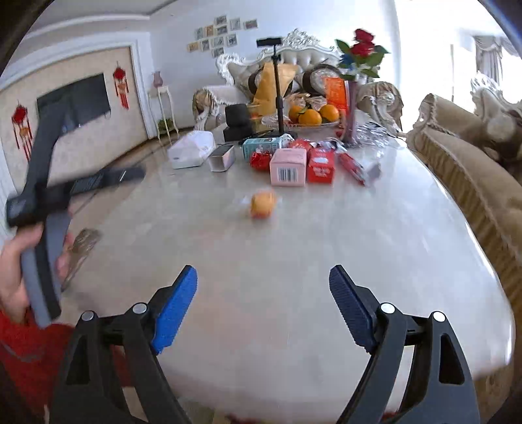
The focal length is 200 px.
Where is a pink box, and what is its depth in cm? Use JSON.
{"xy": [289, 162], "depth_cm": 33.2}
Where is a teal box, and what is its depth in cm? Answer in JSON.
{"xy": [270, 144], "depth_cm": 42.9}
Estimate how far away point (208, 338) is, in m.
0.16
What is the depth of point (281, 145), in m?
0.44
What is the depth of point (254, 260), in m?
0.23
